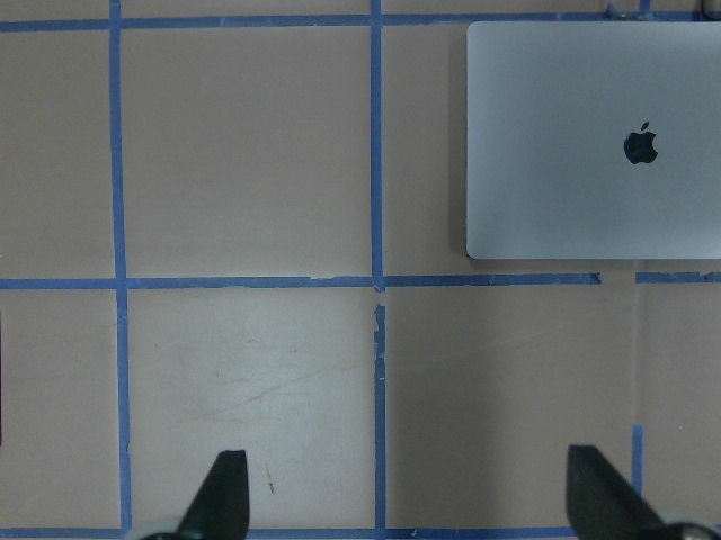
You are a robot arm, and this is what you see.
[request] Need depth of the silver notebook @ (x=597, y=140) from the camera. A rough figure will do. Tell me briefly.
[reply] Depth: 474 mm.
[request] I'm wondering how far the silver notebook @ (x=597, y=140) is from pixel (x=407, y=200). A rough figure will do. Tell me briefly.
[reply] Around 180 mm, point to point.
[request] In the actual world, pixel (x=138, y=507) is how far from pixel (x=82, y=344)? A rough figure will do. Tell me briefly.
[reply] Approximately 165 mm.
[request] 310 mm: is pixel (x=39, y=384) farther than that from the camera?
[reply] Yes
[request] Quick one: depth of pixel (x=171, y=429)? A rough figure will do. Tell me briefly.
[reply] Roughly 495 mm from the viewpoint.
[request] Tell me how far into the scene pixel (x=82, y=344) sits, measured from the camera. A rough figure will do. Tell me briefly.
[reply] Around 493 mm.
